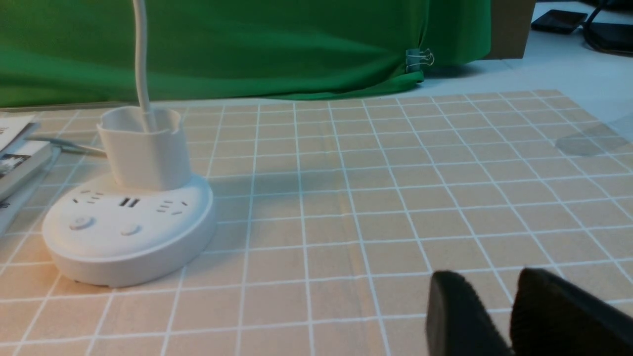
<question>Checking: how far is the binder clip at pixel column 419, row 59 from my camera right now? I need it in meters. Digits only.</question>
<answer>0.660</answer>
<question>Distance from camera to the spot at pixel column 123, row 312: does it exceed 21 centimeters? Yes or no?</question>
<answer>yes</answer>
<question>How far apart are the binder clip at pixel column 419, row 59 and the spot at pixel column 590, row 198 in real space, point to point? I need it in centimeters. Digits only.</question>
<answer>32.2</answer>
